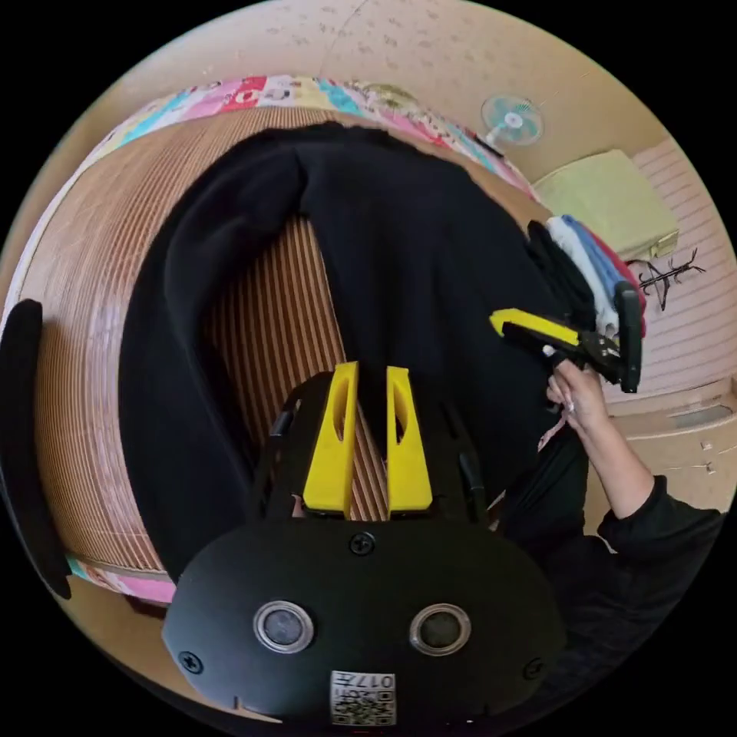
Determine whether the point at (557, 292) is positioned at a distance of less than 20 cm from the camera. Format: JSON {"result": false}
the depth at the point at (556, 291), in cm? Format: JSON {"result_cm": 41.1}
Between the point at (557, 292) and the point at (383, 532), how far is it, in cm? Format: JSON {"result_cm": 65.1}
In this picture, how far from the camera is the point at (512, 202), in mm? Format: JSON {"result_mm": 522}
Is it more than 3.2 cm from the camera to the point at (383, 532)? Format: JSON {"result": true}
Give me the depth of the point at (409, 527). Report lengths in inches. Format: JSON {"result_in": 2.0}
